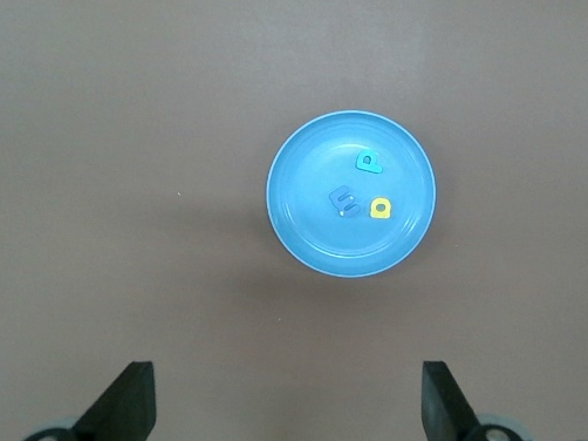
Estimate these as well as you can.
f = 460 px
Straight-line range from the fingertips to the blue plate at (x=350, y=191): 39.6 cm.
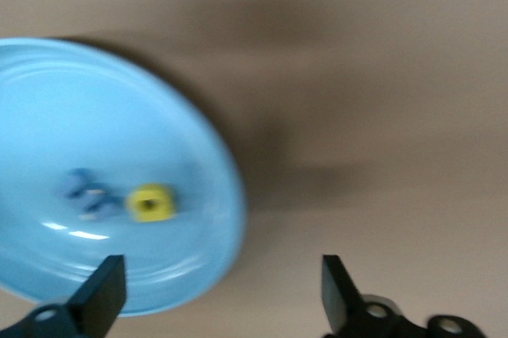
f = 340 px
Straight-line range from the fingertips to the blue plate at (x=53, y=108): 13.0 cm.
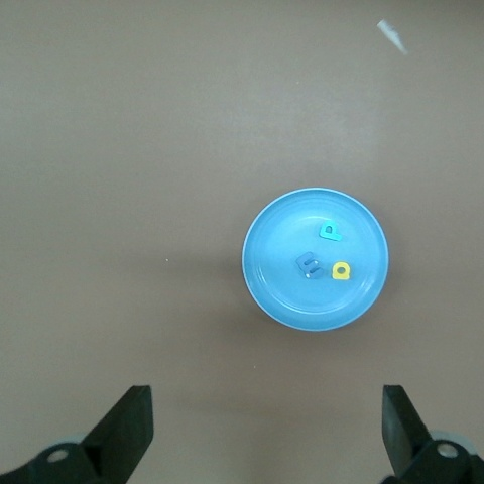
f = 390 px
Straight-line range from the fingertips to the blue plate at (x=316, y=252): 39.1 cm.
